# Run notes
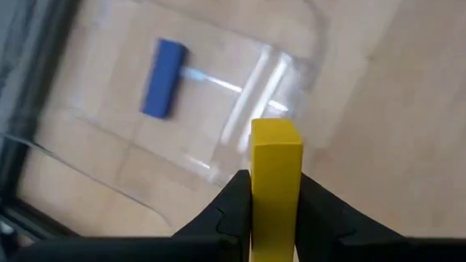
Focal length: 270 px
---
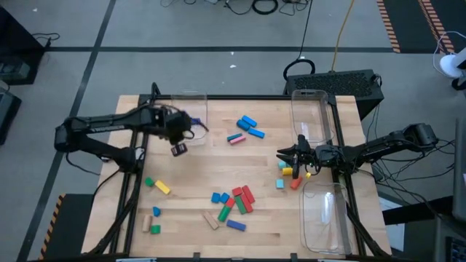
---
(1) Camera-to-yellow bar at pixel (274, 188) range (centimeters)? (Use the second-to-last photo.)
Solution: 8.0
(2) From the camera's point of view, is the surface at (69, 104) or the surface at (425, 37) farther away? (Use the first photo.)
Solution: surface at (69, 104)
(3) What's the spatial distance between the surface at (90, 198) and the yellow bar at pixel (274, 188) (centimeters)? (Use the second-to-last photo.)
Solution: 29.0
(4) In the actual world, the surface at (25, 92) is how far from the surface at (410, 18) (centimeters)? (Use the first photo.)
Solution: 38.9
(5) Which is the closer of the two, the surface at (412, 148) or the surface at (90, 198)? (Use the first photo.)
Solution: surface at (412, 148)
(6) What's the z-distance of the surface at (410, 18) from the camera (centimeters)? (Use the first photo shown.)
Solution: 22.4
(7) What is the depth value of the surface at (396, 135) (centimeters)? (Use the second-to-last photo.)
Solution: 22.9
